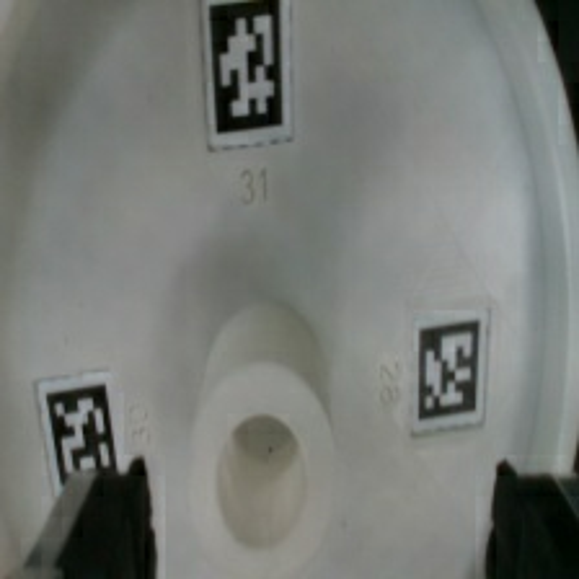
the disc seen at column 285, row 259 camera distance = 13 centimeters.
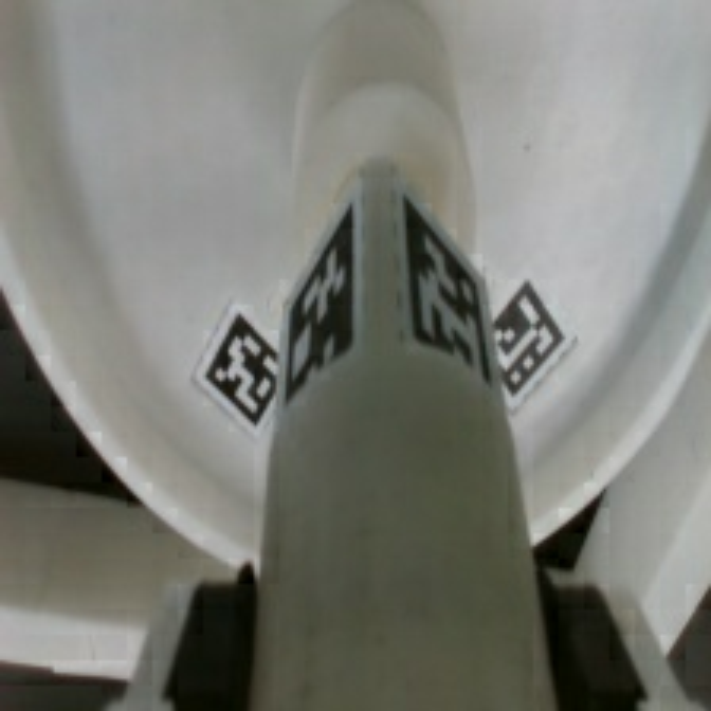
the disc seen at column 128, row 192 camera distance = 14 centimeters.
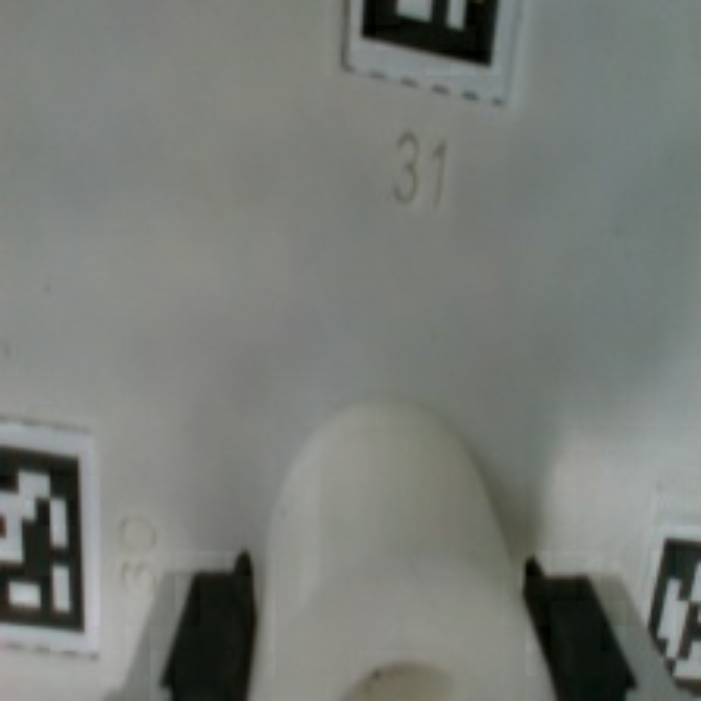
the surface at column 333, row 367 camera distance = 8 centimeters.
